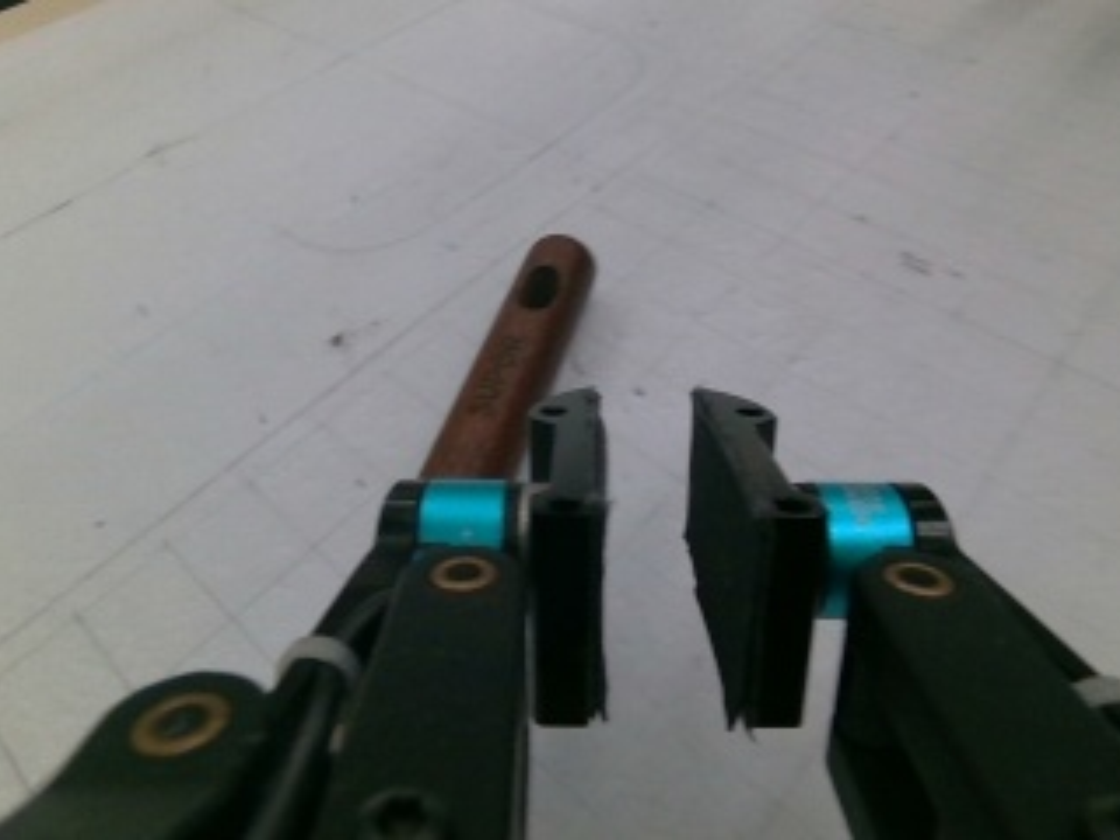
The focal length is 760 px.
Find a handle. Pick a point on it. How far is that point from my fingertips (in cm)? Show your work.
Where the fingertips would meet: at (635, 470), depth: about 11.4 cm
Handle: at (516, 358), depth: about 16.0 cm
Ahead = object depth - fingertip depth = 16.0 - 11.4 = 4.6 cm
Right of the fingertips: about -2.1 cm
Down from the fingertips: about -2.0 cm
Distance = sqrt(ahead^2 + right^2 + down^2) = sqrt(4.6^2 + (-2.1)^2 + (-2.0)^2) = 5.4 cm
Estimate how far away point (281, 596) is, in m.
0.15
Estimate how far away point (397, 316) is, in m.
0.19
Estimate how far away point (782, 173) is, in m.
0.22
